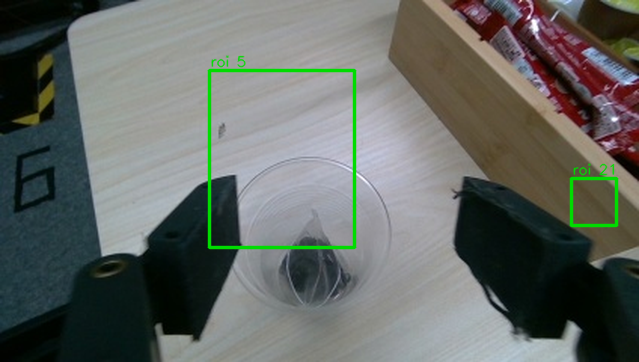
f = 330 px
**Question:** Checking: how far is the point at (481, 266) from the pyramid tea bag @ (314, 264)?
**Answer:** 14.3 cm

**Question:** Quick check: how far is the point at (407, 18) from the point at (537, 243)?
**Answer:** 25.1 cm

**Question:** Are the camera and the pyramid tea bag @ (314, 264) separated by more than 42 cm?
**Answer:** No

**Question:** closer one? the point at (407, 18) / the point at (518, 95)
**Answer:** The point at (518, 95)

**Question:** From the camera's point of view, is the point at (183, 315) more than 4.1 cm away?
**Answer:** Yes

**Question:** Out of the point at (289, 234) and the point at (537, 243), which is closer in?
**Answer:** The point at (537, 243)

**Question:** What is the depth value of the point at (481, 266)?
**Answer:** 8.8 cm

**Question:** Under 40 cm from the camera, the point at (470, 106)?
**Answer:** Yes

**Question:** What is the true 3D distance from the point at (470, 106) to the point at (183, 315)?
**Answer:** 23.9 cm

